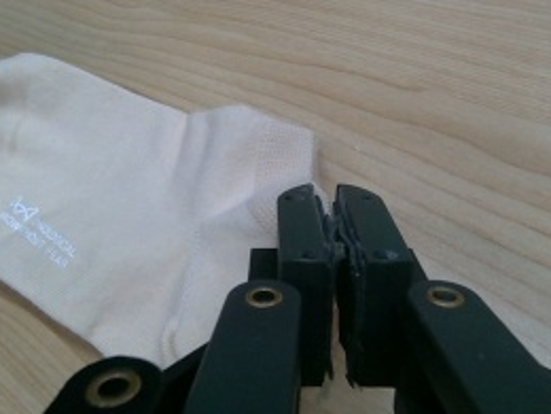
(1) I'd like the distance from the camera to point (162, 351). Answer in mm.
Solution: 112 millimeters
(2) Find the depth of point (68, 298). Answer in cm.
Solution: 13.4 centimeters
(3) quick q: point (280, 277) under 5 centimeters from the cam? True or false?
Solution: false
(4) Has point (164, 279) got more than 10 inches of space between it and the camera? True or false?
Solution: false
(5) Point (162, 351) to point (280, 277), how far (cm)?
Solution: 5.0 centimeters
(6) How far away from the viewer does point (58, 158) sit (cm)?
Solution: 17.5 centimeters
